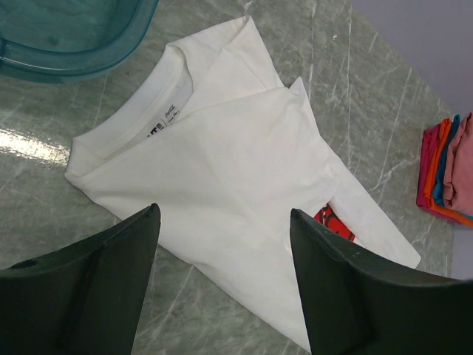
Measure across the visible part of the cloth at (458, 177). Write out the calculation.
Real size ~ 17.6 cm
Edges: (458, 129), (458, 211)
Apparent size = 211 - 129 = 82 px
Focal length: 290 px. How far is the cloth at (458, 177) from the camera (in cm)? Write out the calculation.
Distance from the camera = focal length * real size / apparent size = 290 * 17.6 / 82 = 62.2 cm
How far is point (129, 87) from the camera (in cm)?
30.1
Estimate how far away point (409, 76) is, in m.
0.658
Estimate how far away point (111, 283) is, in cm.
9.4
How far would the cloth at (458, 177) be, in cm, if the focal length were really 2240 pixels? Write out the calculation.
Distance from the camera = focal length * real size / apparent size = 2240 * 17.6 / 82 = 480.8 cm
